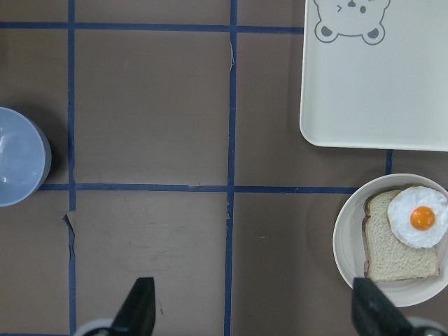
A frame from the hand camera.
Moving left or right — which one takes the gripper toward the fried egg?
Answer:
Right.
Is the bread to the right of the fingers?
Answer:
Yes.
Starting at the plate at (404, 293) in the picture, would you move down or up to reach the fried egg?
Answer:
Up.
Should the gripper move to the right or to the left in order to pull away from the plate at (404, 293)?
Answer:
Left.
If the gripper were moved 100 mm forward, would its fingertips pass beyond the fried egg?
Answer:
No.
